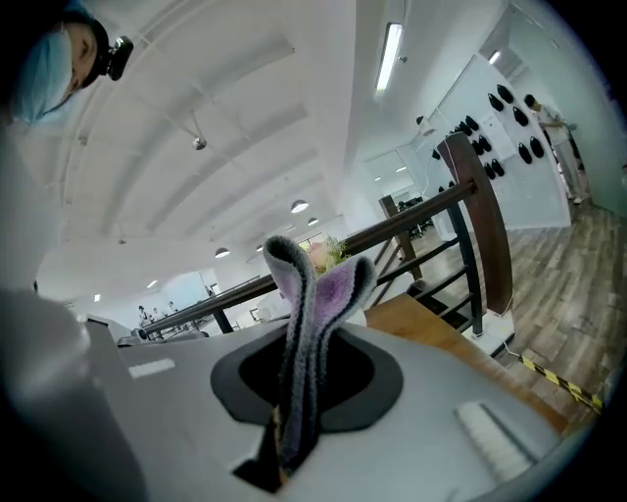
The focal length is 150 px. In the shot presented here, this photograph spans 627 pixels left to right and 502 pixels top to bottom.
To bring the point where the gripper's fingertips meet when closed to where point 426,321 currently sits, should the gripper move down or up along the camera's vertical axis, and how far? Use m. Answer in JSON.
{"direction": "down", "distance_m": 0.157}

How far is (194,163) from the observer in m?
2.57

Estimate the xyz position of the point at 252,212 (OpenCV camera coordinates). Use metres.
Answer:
(-2.300, -1.350, 5.434)

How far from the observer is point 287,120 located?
2.65 meters

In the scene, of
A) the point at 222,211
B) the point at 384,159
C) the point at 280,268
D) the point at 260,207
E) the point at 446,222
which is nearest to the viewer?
the point at 280,268

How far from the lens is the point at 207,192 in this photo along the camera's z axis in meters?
3.57

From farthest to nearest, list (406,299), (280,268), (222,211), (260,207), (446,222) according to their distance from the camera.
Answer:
(260,207) → (222,211) → (446,222) → (406,299) → (280,268)

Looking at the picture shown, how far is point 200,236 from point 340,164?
5679mm

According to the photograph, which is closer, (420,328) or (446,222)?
(420,328)

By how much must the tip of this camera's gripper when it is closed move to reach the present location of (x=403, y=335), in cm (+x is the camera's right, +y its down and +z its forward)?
(25.9, 19.2, 23.3)

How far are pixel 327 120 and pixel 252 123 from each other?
1.61m

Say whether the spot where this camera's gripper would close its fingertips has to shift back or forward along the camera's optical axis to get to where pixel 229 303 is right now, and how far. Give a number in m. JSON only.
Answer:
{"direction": "forward", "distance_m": 0.631}

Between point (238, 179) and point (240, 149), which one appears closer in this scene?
point (240, 149)

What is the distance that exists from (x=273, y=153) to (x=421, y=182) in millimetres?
3710

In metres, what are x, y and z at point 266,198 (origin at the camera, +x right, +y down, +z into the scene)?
(-1.627, -1.762, 5.119)

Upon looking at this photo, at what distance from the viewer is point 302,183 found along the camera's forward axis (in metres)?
5.20

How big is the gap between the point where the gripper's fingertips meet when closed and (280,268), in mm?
43

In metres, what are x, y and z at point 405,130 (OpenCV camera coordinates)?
(2.176, -2.725, 2.619)

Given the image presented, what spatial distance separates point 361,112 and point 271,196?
4.33 meters

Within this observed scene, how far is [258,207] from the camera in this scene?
5334 millimetres

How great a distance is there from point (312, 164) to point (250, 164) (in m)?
1.95

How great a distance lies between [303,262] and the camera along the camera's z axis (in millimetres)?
92

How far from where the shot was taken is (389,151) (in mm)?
3010

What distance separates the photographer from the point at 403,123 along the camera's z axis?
8.094 ft

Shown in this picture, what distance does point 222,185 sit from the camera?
364.6cm

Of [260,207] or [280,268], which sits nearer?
[280,268]

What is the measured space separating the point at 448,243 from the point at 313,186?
5.58m
